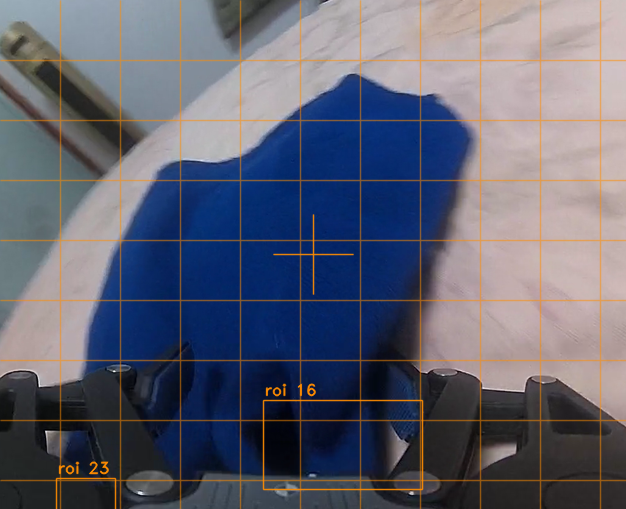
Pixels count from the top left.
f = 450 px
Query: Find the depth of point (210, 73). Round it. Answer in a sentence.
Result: I'd estimate 5 feet.
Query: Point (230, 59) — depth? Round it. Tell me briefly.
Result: Depth: 5 feet.
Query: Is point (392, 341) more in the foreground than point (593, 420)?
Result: No.
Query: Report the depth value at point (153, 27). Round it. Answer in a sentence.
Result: It's roughly 4 feet from the lens.
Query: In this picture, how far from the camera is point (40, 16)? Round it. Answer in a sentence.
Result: That's 4 feet.
